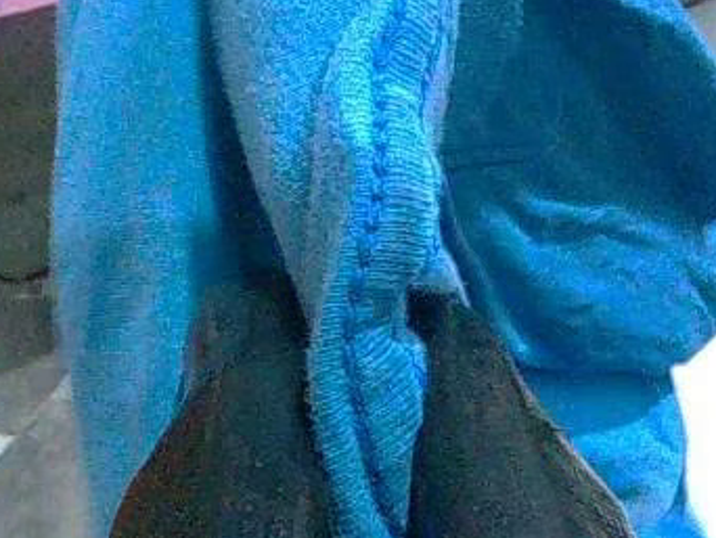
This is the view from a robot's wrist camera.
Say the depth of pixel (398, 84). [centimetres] Close to 7.5 cm.
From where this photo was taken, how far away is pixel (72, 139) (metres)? About 0.114 m from the camera.
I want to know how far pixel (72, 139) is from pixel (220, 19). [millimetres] I get 33 mm.
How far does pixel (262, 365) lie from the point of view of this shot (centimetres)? Somewhere near 6.9 cm.
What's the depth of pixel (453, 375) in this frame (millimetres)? Estimated at 70 mm.
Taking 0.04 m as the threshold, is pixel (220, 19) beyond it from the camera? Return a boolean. True
